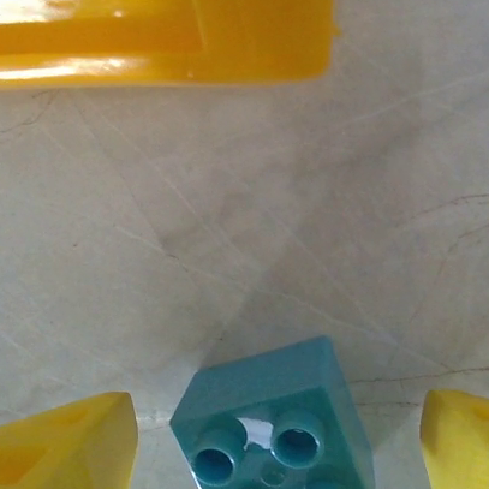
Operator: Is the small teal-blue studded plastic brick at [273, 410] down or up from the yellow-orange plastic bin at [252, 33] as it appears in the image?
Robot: down
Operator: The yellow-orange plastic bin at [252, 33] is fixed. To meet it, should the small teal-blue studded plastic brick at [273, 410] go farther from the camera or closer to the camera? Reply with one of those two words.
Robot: closer
